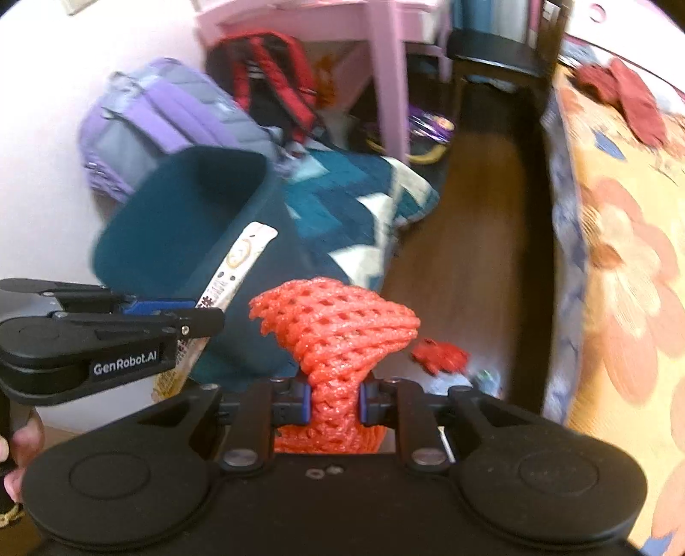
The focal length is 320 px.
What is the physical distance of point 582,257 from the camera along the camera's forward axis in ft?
1.758

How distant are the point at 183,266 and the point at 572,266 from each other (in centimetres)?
79.8

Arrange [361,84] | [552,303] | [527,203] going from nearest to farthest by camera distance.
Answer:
[552,303]
[527,203]
[361,84]

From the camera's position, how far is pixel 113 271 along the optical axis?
343 millimetres

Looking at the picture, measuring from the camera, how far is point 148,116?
17.54 inches

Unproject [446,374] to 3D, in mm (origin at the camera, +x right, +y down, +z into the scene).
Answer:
(298, 224, 806)

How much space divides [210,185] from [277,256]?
181 millimetres

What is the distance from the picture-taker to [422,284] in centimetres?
94.8

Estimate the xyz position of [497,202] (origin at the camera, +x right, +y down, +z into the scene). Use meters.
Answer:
(0.592, -0.331, 1.033)

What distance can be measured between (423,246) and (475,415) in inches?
38.72

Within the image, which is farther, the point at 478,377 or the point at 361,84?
the point at 361,84

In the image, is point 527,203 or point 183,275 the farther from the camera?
point 527,203

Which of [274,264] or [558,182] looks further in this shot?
[558,182]

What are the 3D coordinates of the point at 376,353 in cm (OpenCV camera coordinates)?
(1.4, 2.1, 10.9)

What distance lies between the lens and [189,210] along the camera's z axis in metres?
0.450

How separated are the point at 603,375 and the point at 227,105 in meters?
0.906

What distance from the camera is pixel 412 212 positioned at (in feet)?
2.766

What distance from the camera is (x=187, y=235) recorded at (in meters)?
0.471

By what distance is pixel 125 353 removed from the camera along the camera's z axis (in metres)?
0.103

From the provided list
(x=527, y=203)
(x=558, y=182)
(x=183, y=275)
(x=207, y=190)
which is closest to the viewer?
(x=207, y=190)

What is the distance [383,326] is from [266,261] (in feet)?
0.831

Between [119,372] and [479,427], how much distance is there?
0.124 metres

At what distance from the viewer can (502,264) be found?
3.035ft
